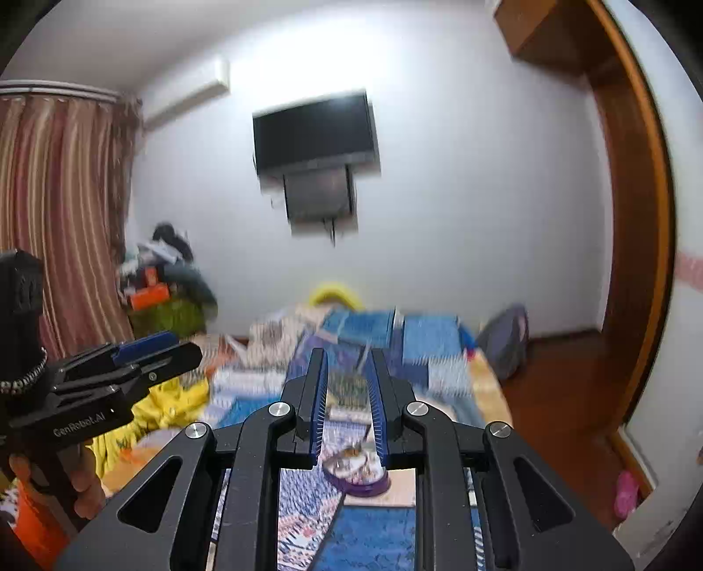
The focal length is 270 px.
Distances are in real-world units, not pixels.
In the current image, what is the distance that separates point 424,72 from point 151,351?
187.7 centimetres

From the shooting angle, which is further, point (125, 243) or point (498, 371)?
point (125, 243)

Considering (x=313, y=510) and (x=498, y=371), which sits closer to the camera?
(x=313, y=510)

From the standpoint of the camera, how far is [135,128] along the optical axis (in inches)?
60.63

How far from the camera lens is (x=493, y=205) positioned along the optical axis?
1399 mm

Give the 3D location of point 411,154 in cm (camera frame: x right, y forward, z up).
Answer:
(40.3, 140.7, 79.5)

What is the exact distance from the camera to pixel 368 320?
1.060m

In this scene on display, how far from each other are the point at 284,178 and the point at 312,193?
0.704 ft

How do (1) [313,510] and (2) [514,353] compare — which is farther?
(2) [514,353]

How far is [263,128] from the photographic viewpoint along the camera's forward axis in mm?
1426

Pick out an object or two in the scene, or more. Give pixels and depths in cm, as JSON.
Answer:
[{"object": "TV", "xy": [314, 132], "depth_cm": 139.5}]

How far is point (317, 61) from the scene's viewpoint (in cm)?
130.2

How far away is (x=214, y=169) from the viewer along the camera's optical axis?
1627 mm

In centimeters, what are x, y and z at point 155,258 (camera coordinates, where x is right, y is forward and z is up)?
(-129.3, 155.3, 22.4)

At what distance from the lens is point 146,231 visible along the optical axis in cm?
185.6

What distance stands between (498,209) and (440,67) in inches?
38.95

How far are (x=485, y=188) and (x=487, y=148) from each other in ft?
0.845

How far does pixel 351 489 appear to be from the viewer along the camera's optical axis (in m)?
0.305
